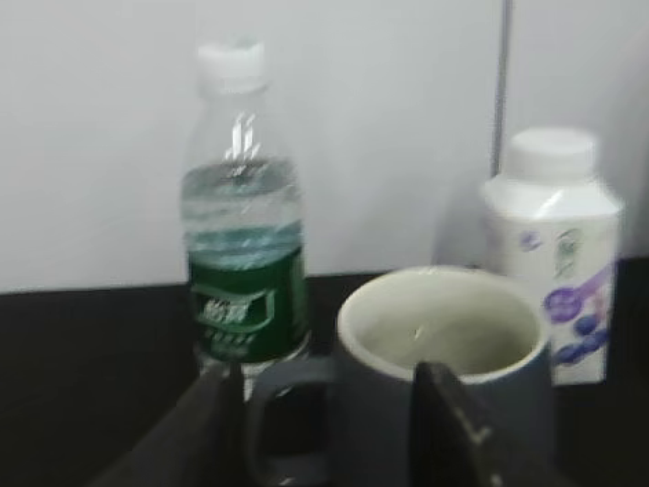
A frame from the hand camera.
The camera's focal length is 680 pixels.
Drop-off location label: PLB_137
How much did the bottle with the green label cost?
Can't tell from the photo.
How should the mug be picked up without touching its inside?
Grip it by the handle or around its outer wall, and keep it upright in case there is something in it.
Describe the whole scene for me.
A dark mug with a pale inside stands on a black surface, close to the gripper's dark fingers. Behind it are a clear bottle with a green label and a white bottle with purple and blue artwork. The background is a plain, light-coloured wall or panel, and the picture is a little blurry.
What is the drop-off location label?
The drop-off location label is PLB_137.
Estimate depth: the gray cup at (375, 443). Reply in plain English.
Maybe 23.8 centimeters.
